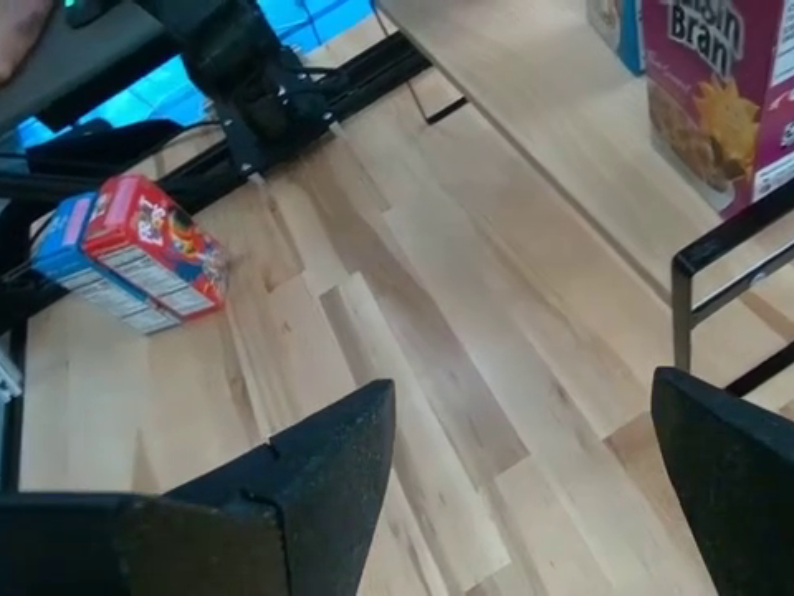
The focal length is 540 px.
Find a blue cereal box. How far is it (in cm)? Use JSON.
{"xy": [62, 264], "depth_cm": 43.9}
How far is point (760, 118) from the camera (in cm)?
17.2
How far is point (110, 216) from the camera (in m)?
0.435
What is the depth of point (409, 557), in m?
0.344
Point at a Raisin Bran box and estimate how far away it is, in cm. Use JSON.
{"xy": [756, 63], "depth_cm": 15.9}
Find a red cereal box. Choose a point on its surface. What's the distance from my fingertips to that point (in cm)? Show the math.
Where the fingertips would meet: at (524, 389), depth ≈ 10.9 cm
Red cereal box: at (148, 240), depth ≈ 45.2 cm
Forward = object depth - fingertip depth = 45.2 - 10.9 = 34.3 cm
Right of the fingertips ≈ -28.7 cm
Down from the fingertips ≈ -6.7 cm
Straight-line distance = sqrt(forward^2 + right^2 + down^2) = sqrt(34.3^2 + (-28.7)^2 + (-6.7)^2) = 45.2 cm
